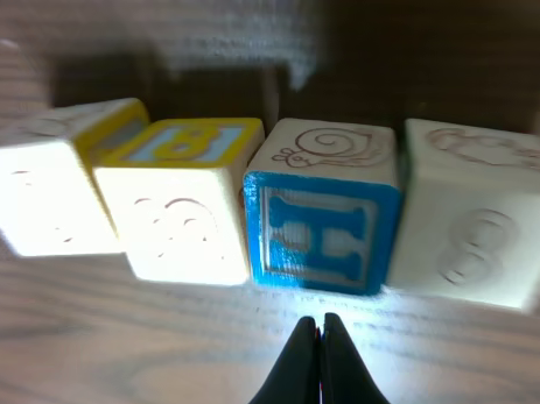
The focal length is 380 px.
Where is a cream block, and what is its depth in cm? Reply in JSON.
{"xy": [496, 199], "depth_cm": 6.7}
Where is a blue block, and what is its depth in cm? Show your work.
Position in the image: (322, 220)
Opposite edges: (247, 226), (392, 241)
Size in pixels = √((392 - 247)² + (241 - 226)²) = 146 px
True size ≈ 3.0 cm
Depth = focal length × true size / size in pixels = 380 × 3.0 / 146 = 7.8 cm
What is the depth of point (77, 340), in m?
0.17
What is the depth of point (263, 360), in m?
0.15
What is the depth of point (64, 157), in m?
0.08
